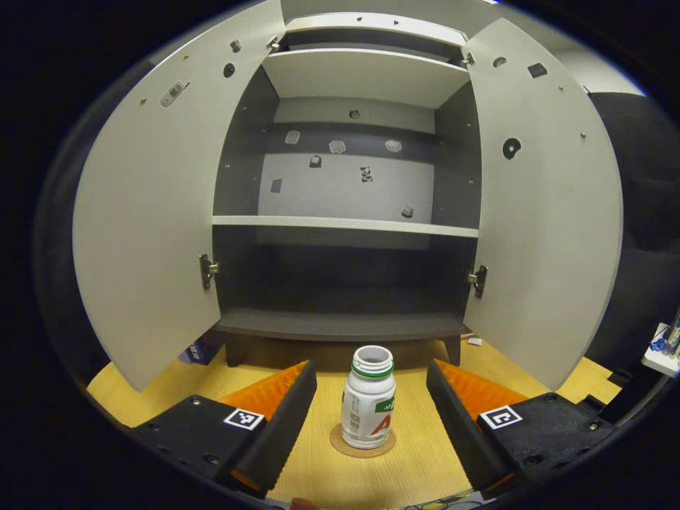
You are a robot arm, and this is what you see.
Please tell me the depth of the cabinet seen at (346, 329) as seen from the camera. 14 inches
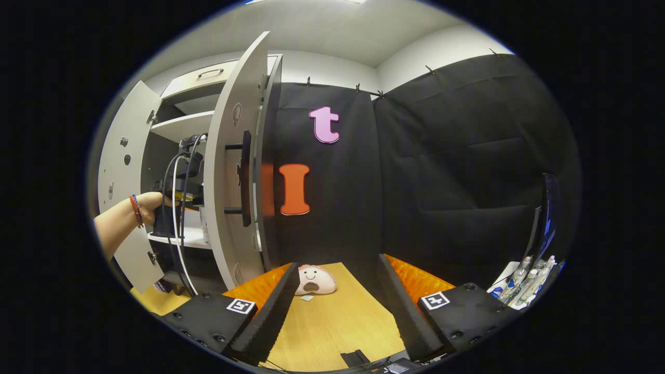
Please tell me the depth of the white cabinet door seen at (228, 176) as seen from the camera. 9 inches
